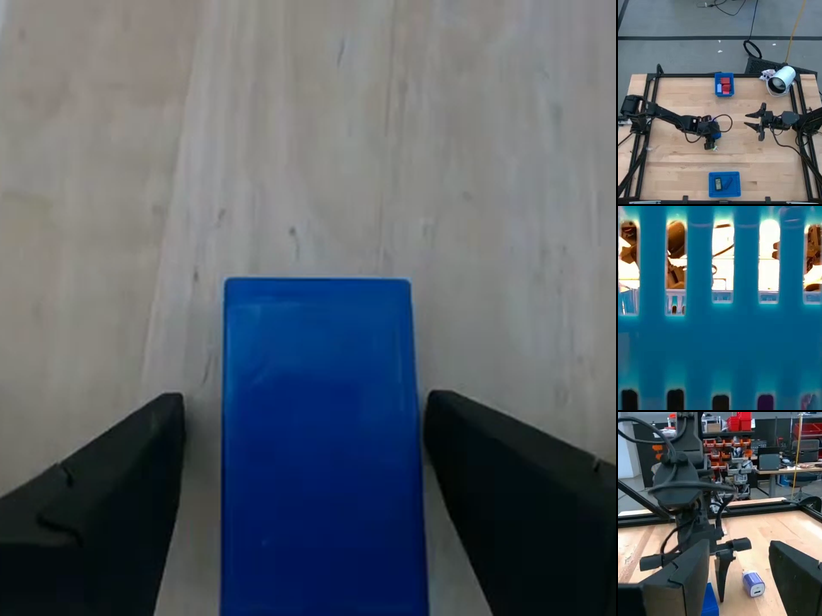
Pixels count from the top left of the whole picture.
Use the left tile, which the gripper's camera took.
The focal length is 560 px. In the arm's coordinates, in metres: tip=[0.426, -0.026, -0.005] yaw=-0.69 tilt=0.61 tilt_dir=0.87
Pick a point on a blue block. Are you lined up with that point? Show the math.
Blue block: pixel (319, 435)
Where the gripper would land, going straight down: (303, 410)
Error right in the picture ~ 0.000 m
Error up in the picture ~ -0.006 m
Picture right, in the arm's axes = (cos(yaw), sin(yaw)) = (cos(-0.69), sin(-0.69)) = (0.771, -0.637)
Picture up, in the arm's axes = (-sin(yaw), cos(yaw)) = (0.637, 0.771)
Move = error right * picture right + error up * picture up = 0.000 * (0.771, -0.637) + (-0.006) * (0.637, 0.771) = (-0.004, -0.005) m
Target = tip + move = (0.426, -0.026) + (-0.004, -0.005) = (0.422, -0.031) m
Distance to move = sqrt((-0.004)**2 + (-0.005)**2) = 0.006 m
Lined up (within 0.02 m)? 0.006 < 0.02, so yes
